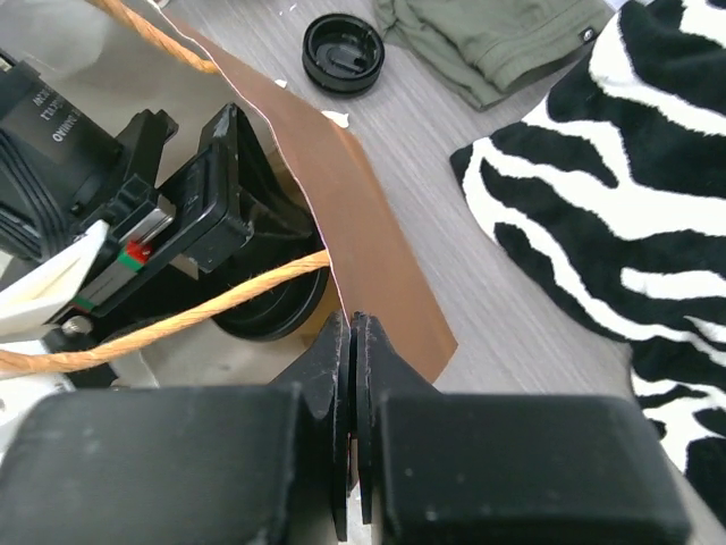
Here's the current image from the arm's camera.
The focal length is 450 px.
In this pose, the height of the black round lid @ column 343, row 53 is five centimetres.
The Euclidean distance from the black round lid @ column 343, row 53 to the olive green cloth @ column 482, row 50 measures sixteen centimetres.
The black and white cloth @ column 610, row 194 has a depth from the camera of thirty-nine centimetres.
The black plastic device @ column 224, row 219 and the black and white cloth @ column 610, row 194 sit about thirty-six centimetres from each other.
